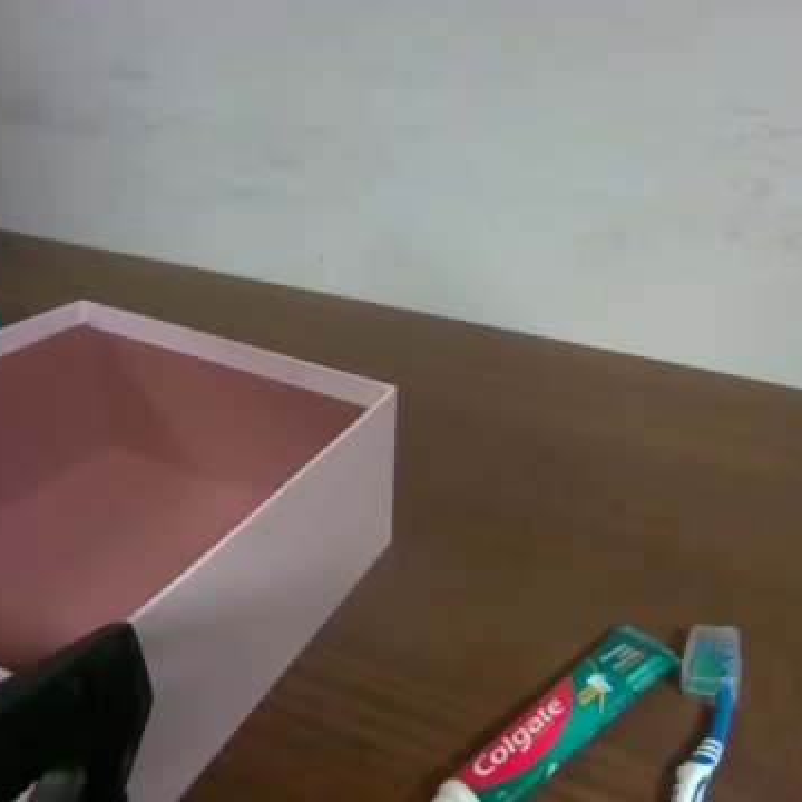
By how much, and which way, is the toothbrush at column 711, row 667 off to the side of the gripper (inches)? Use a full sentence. Measured left/right from the fingertips, the toothbrush at column 711, row 667 sits 3.6 in right.
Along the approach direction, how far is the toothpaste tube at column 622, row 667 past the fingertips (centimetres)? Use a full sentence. The toothpaste tube at column 622, row 667 lies ahead of the gripper tips, along the gripper axis, by 15.8 cm.
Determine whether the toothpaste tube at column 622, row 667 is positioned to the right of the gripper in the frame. yes
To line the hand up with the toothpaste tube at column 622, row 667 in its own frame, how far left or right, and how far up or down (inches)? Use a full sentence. To center the toothpaste tube at column 622, row 667 on the tool axis, the gripper moves 2.1 in right and 6.2 in down.
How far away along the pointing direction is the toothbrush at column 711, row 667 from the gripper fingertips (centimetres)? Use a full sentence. The forward distance from the fingertips along the gripper's axis to the toothbrush at column 711, row 667 is 16.3 cm.
